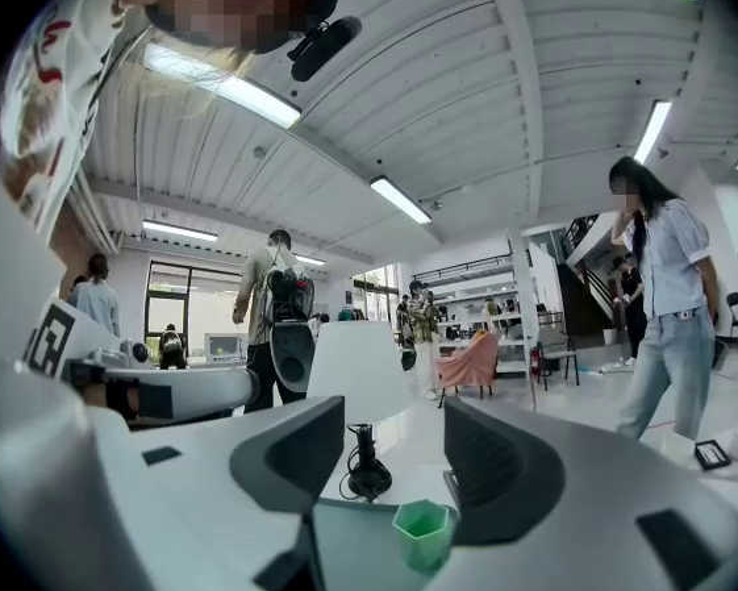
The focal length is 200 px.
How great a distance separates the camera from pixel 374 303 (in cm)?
535.7

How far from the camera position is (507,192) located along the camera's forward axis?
247.9 centimetres

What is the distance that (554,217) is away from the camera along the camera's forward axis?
8.625 ft

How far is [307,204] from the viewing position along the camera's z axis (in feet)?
9.436

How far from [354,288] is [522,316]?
13.103 ft

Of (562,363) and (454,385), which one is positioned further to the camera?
(562,363)

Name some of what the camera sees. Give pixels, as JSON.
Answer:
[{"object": "cup", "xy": [425, 533]}]

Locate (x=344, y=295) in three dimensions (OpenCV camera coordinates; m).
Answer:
(-0.717, -0.001, 5.652)

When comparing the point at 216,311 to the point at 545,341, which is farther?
the point at 216,311

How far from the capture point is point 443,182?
7.971 ft

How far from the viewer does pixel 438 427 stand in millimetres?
1660

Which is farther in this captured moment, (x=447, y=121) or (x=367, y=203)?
(x=367, y=203)

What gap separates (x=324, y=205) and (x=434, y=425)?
327.5cm

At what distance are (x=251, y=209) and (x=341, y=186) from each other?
1.523 m

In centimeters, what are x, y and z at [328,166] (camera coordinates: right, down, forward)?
(-48.6, -146.6, 203.3)

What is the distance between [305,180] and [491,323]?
3.550 m

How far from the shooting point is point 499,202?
2.740m

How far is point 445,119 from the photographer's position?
4.875ft
